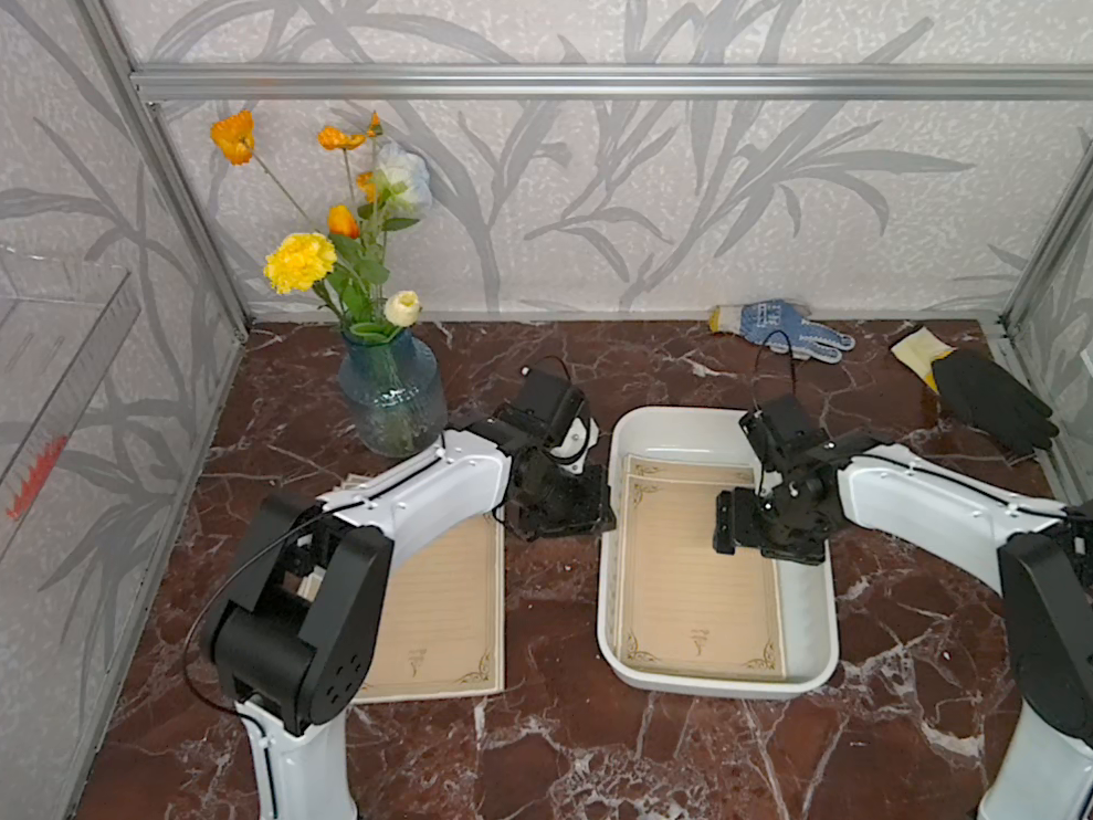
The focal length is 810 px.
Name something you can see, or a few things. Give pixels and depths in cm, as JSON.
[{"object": "glass vase with flowers", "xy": [396, 397], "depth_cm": 99.8}, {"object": "blue dotted work glove", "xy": [768, 323], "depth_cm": 120.3}]
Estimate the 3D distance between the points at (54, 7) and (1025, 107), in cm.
111.6
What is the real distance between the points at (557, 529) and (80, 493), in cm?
53.7
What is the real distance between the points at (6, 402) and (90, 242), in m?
0.227
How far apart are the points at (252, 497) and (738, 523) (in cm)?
61.9
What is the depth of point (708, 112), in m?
1.019
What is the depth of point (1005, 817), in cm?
63.6
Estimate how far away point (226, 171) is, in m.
1.077
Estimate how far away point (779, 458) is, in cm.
76.9
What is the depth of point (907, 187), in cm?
110.8
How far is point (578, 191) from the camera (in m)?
1.112
